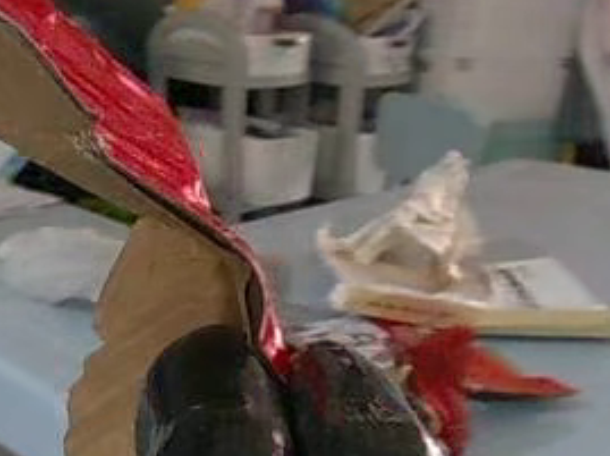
Prompt: what is distance of the point at column 497, row 355 to the camera
I need it in cm.
Response: 46.7 centimeters

Prompt: Is the point at column 130, row 259 out past 8 centimeters from the camera? Answer yes or no.
Response: Yes

Prompt: Taking the point at column 311, row 366 as the closer one, how much farther is the point at column 12, row 325? I need it in cm.
Response: 35.1 centimeters

Prompt: Estimate how far from the lens the point at column 554, row 255 is. I need it in cm.
Response: 67.2 centimeters

